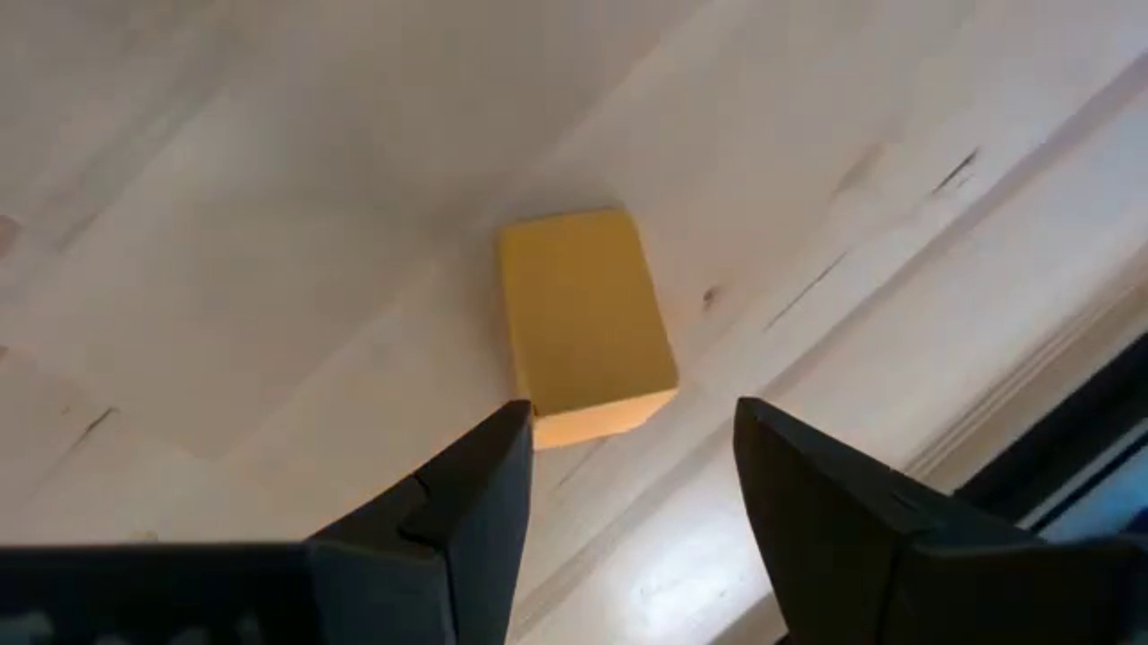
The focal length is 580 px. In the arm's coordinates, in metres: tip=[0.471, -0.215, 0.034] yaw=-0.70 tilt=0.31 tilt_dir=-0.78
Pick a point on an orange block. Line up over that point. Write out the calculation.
Orange block: at (583, 323)
Spot straight below the gripper: (628, 406)
Error right in the image ≈ -0.005 m
Error up in the image ≈ 0.014 m
Image right, in the arm's axes = (cos(yaw), sin(yaw)) = (cos(-0.70), sin(-0.70)) = (0.765, -0.644)
Image up, in the arm's axes = (-sin(yaw), cos(yaw)) = (0.644, 0.765)
Move = error right · image right + error up · image up = -0.005 · (0.765, -0.644) + 0.014 · (0.644, 0.765) = (0.005, 0.014) m
New position = tip + move = (0.471, -0.215) + (0.005, 0.014) = (0.476, -0.201) m
Distance to move = √(0.005² + 0.014²) = 0.015 m
Already lined up (within 0.02 m)? 0.015 < 0.02, so yes
